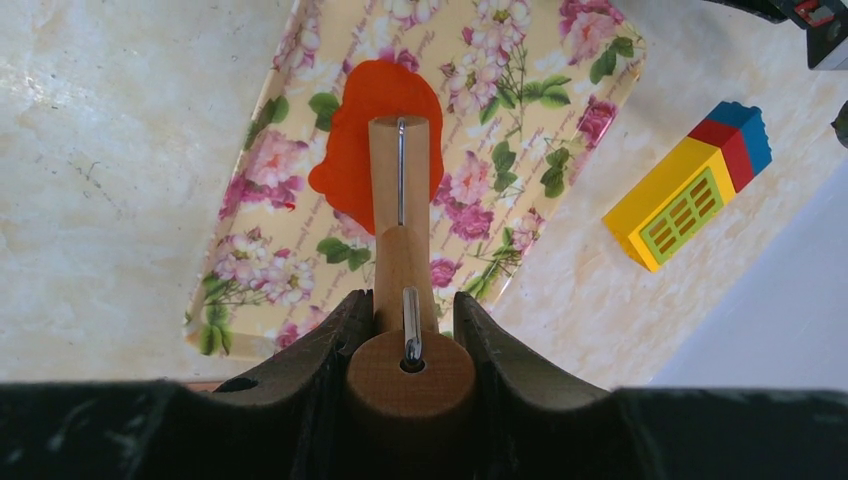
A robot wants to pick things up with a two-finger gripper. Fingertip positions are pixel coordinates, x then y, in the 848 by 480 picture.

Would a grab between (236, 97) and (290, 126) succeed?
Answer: Yes

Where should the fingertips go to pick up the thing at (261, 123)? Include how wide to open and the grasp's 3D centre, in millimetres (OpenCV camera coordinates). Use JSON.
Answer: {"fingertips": [[223, 107], [297, 130]], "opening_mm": 38, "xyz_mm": [-86, -65, 228]}

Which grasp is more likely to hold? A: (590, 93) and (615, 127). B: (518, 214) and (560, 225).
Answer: A

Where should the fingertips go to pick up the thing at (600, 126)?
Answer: [[547, 163], [590, 170]]

